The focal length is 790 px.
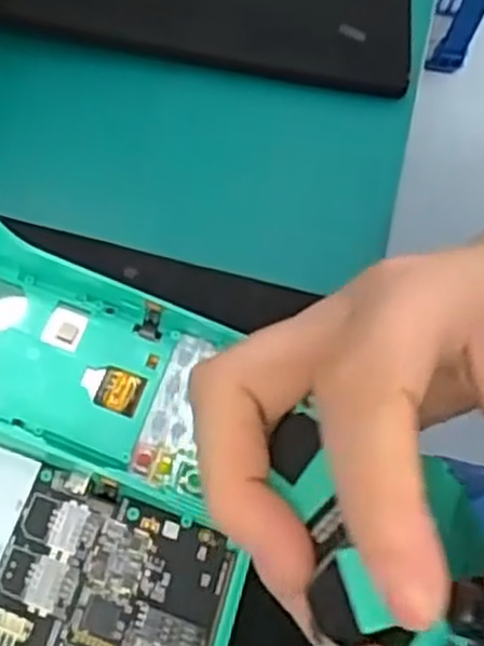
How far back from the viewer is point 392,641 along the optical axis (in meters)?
0.179

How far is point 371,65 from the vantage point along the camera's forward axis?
438mm

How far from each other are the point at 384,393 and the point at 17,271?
0.214 metres

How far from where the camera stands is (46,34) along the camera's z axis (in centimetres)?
42.3

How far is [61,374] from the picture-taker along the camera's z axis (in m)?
0.325

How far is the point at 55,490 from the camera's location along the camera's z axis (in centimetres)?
29.5

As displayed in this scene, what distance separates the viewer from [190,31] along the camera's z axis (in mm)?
428

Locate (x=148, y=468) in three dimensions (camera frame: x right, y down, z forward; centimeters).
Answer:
(-3.7, 5.5, 31.0)

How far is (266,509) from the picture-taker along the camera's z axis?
0.633 feet

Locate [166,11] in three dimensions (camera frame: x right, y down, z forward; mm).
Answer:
(-43, -178, 432)

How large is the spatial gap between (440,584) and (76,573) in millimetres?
154

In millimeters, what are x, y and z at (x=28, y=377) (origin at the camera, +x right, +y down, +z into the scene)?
(-89, 22, 322)

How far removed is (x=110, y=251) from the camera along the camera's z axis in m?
0.365

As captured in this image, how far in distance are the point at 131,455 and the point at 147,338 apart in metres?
0.052

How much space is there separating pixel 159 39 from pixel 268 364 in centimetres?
28.0

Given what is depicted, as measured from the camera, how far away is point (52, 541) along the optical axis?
287 mm

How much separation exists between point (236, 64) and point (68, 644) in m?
0.305
